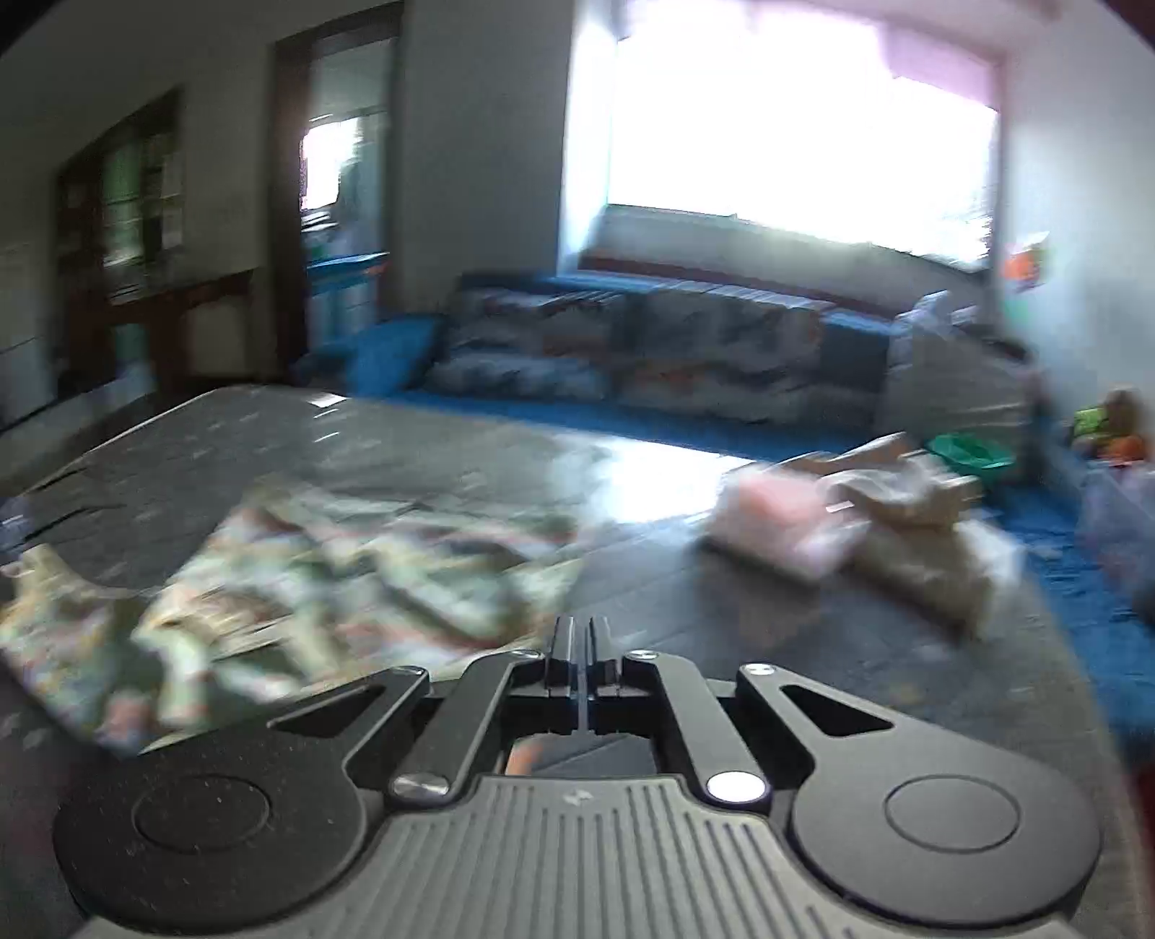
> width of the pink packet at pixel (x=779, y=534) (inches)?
3.2 inches
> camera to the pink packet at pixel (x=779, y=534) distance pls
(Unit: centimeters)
40.4 centimeters
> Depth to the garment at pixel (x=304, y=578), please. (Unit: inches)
14.6 inches
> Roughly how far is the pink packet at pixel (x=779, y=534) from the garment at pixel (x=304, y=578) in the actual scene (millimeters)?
373 millimeters
